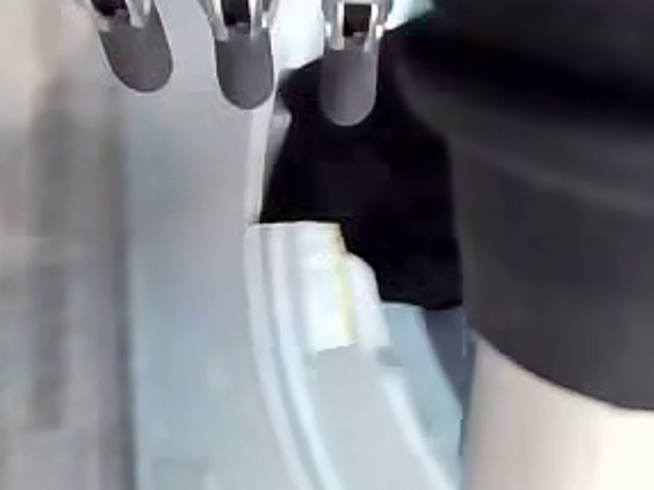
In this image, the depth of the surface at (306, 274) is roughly 30.2 centimeters.
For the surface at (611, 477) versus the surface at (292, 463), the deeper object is the surface at (292, 463).
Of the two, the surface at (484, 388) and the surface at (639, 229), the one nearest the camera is the surface at (639, 229).
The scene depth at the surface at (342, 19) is 15.9 centimeters.
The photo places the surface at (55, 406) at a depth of 46.1 centimeters.
